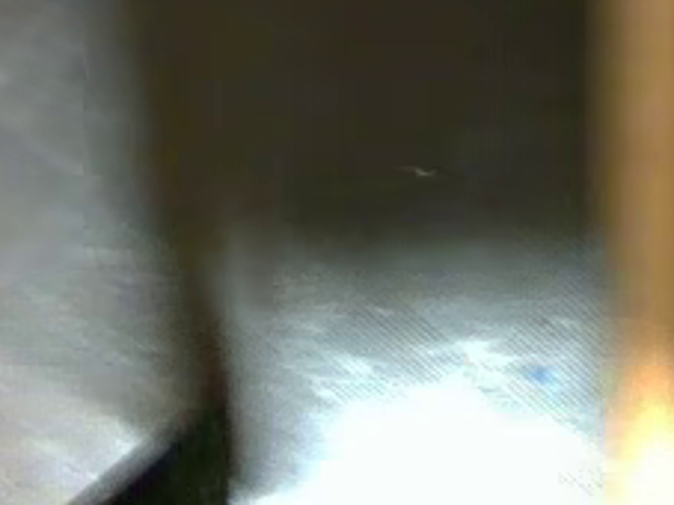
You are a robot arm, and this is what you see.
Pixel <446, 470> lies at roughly 103 millimetres from the camera.
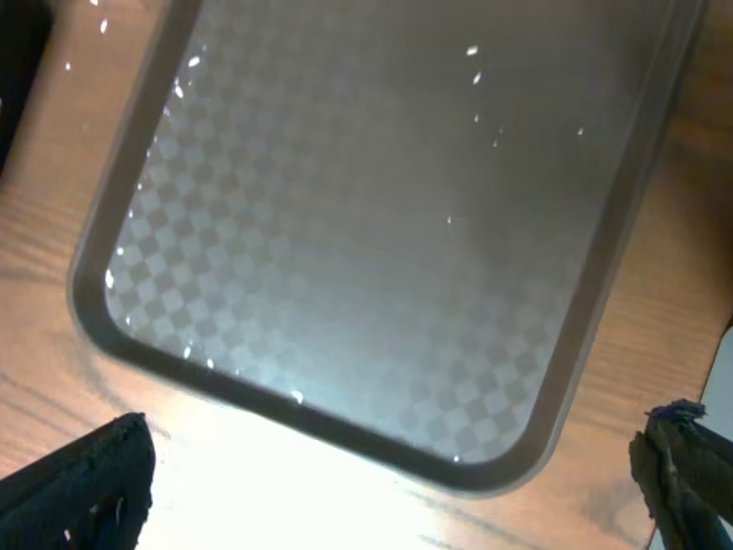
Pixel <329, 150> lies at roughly 302 millimetres from the camera.
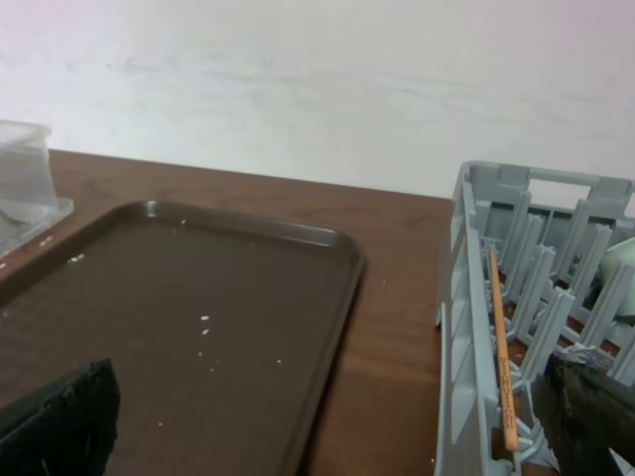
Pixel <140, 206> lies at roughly 518 millimetres from the camera.
